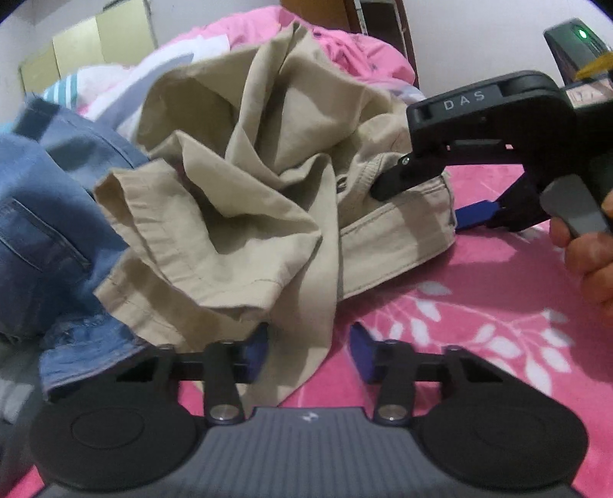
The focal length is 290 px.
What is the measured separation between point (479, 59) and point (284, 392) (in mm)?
1862

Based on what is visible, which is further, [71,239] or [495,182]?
[495,182]

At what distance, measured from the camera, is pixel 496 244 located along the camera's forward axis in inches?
6.87

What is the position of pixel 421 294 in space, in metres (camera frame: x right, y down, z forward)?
(0.067, 0.019, 0.161)

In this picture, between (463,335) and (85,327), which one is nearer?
(463,335)

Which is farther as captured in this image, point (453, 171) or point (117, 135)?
point (453, 171)

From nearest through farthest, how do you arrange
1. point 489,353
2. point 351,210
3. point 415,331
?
point 489,353
point 415,331
point 351,210

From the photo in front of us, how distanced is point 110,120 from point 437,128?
391mm

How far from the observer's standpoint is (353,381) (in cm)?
12.9

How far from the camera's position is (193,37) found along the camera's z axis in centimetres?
37.4

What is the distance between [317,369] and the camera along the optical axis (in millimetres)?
139

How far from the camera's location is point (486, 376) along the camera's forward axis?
7.3 centimetres

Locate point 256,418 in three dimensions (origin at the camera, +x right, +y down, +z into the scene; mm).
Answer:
(-12, 37, 60)

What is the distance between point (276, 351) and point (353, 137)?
5.77 inches

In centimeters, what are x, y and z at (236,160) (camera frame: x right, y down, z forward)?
(-4.2, -6.0, 15.8)

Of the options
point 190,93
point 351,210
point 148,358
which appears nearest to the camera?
point 148,358

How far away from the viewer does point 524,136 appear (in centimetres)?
10.1

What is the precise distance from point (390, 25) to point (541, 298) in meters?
2.51

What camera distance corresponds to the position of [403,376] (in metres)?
0.08

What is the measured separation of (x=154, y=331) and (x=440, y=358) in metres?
0.16

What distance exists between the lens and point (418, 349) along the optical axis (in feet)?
0.43

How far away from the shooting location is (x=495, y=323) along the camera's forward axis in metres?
0.13

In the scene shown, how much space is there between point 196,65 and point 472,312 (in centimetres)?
30.7
